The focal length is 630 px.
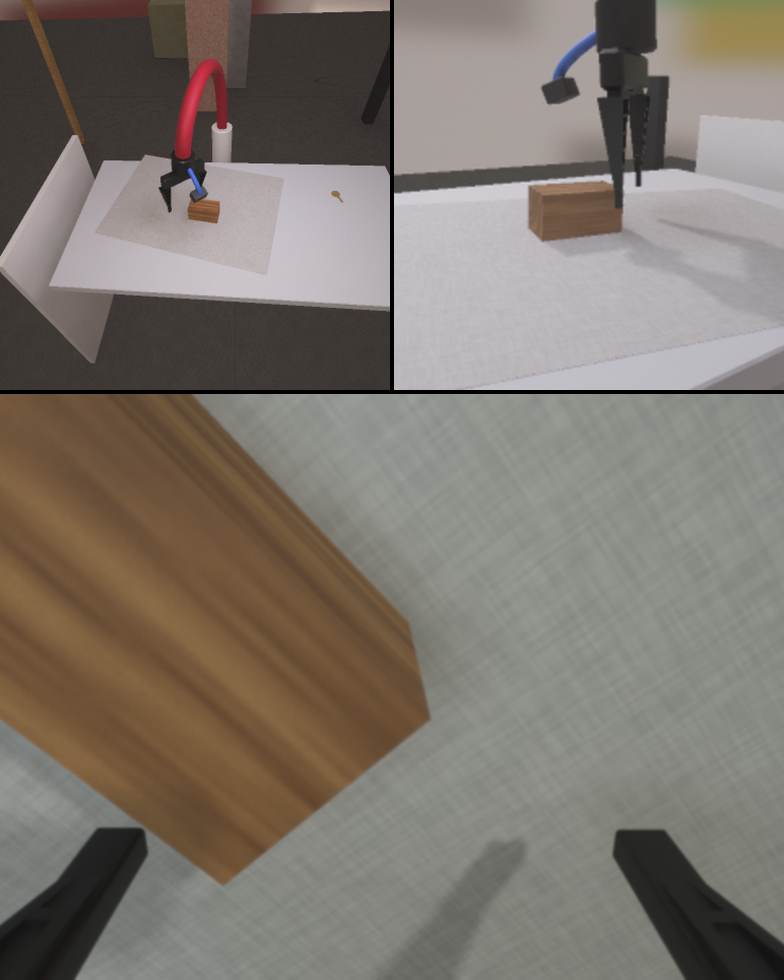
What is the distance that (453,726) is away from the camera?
0.543ft

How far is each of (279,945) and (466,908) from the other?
0.06 metres

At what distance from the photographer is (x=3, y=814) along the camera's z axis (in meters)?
0.17

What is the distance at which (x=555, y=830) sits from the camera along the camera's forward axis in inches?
7.11

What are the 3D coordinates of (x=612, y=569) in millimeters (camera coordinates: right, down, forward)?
(52, -28, 150)

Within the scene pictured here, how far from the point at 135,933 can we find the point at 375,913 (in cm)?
7.3

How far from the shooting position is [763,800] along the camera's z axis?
0.18 m

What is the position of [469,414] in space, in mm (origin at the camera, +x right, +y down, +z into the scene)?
(16, -58, 135)

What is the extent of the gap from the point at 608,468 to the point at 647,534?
0.060ft

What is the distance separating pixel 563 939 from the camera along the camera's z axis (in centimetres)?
19.8

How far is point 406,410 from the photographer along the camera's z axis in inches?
5.27

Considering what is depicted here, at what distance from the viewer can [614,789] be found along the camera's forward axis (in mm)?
176

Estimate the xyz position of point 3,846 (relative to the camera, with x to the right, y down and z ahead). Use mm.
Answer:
(-110, 45, 174)

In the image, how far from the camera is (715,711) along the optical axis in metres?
0.17

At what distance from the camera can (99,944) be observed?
0.625ft
